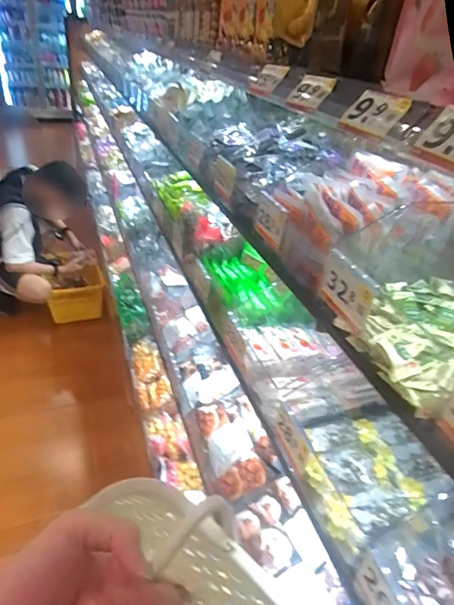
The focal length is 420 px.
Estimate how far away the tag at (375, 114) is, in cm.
50.8
